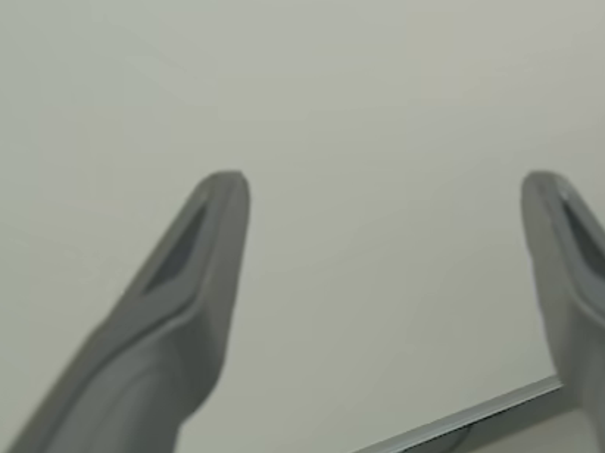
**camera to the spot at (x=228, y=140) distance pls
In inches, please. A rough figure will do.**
Looks like 22in.

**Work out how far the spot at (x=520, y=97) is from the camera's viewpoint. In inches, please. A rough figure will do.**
25in, roughly.

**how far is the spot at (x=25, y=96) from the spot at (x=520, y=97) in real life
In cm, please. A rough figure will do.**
Around 41cm, point to point.

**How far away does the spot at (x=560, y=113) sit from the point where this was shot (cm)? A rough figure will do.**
65cm from the camera.

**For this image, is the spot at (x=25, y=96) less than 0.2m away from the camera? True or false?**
false

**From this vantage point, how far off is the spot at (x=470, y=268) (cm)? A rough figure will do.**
69cm from the camera.

